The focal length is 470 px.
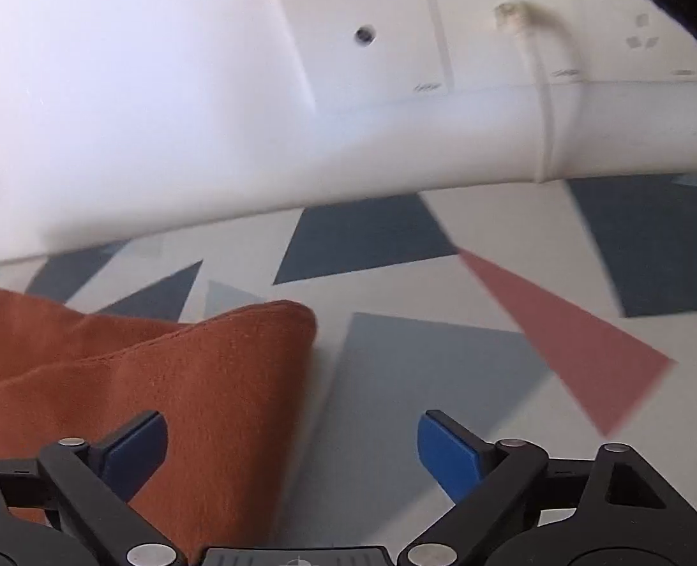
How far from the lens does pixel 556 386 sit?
0.189 meters

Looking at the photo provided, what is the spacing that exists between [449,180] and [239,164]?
0.486 ft

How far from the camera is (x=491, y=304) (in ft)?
0.759

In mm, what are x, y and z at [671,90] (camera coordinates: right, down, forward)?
(209, -122, 232)

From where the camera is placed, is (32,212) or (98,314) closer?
(98,314)

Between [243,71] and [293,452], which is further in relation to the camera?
[243,71]

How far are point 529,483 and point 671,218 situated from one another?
24.0cm

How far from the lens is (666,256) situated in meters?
0.219

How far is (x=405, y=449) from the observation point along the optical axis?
0.187 meters

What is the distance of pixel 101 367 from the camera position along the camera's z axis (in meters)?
0.245

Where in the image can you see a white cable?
[541, 90]

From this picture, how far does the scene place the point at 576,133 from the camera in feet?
0.885

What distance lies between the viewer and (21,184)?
36.7cm

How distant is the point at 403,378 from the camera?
21.4 centimetres

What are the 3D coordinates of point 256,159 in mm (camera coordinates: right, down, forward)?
(-63, -88, 324)

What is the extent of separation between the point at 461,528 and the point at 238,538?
0.414 ft

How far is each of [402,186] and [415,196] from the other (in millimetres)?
13

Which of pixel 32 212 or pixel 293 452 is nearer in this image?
pixel 293 452
